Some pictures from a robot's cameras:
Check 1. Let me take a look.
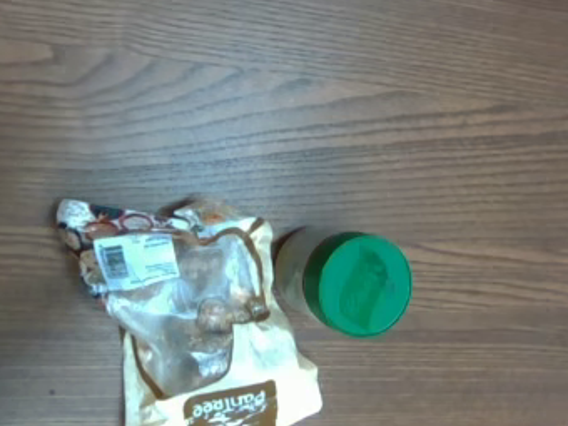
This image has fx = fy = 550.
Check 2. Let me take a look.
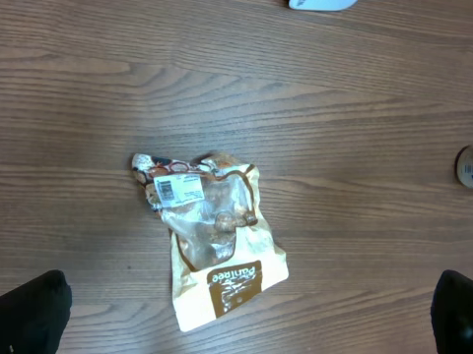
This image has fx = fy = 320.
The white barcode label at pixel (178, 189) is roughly 5 centimetres across.
